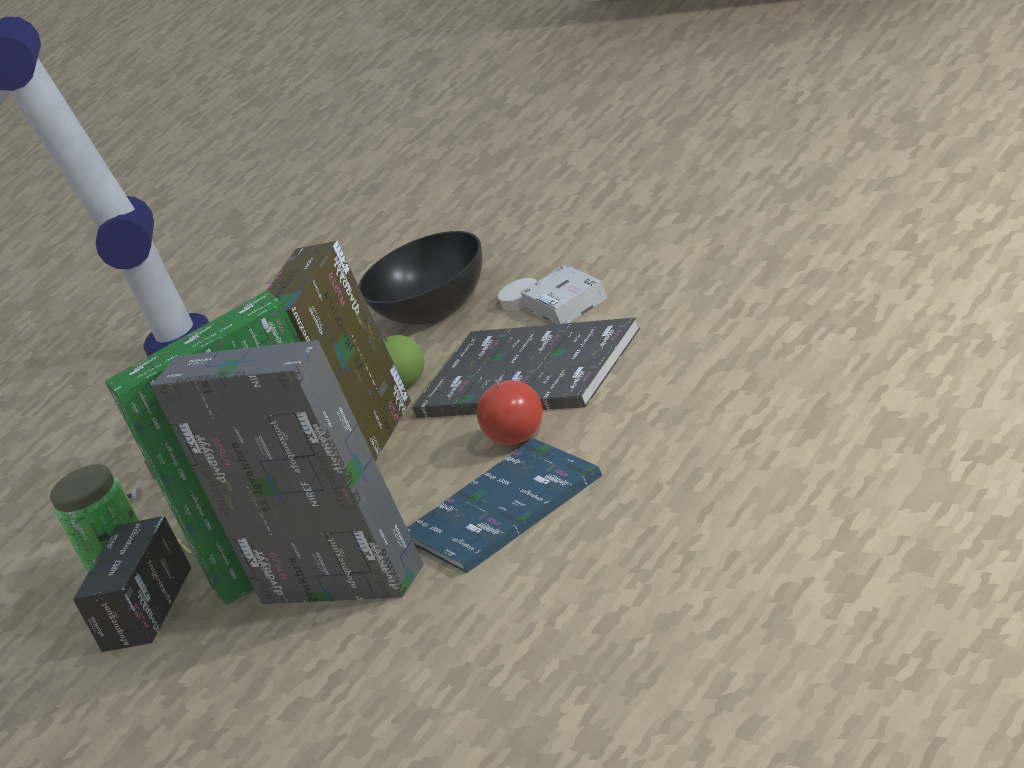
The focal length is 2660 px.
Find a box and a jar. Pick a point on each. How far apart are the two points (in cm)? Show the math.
Box: at (564, 295), depth ~ 315.7 cm
Jar: at (90, 509), depth ~ 297.5 cm
Offset in the image plane ~ 58.8 cm
Depth offset = 315.7 - 297.5 = 18.2 cm
Total distance = sqrt(offset in the image plane**2 + depth offset**2) = sqrt(58.8**2 + 18.2**2) = 61.6 cm
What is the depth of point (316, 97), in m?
4.120
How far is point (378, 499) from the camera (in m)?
2.740
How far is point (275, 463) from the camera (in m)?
2.721
